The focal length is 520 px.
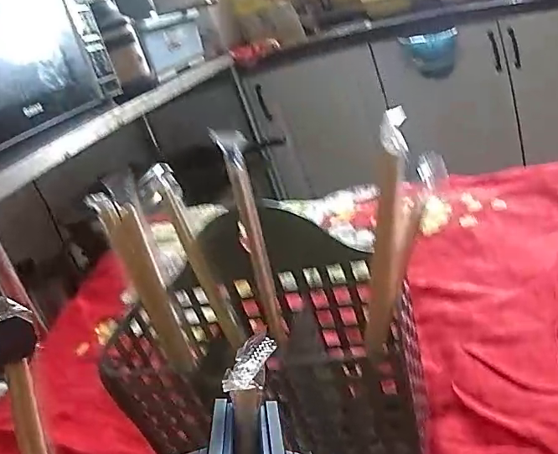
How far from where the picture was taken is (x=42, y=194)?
1184 mm

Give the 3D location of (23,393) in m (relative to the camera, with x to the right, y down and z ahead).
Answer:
(-0.101, 0.064, 0.178)

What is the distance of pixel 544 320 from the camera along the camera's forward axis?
34.6 centimetres

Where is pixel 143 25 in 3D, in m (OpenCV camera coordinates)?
(-0.325, -0.508, 1.182)

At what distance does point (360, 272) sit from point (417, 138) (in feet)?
4.574

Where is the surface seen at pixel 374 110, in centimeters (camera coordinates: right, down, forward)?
(30.1, -37.1, 158.4)

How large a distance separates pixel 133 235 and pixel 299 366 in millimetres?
156

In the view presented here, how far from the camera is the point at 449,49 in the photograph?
1378mm

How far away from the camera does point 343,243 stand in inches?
11.35

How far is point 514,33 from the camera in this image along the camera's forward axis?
4.527 ft

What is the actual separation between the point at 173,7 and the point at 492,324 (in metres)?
1.765

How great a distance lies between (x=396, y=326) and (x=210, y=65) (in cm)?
128.8

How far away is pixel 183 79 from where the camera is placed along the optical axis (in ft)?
3.865

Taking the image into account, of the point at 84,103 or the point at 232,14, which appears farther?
the point at 232,14

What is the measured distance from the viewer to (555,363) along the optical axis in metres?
0.301

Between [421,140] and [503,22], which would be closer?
[503,22]

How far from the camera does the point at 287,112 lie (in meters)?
1.646

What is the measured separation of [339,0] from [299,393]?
6.380 ft

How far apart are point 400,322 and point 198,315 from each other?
15.2 centimetres

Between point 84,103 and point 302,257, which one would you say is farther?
point 84,103

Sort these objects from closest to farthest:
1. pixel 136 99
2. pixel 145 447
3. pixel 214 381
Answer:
pixel 214 381 → pixel 145 447 → pixel 136 99

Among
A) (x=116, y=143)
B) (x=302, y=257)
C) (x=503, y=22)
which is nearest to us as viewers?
(x=302, y=257)

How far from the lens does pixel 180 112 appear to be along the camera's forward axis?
1.690m
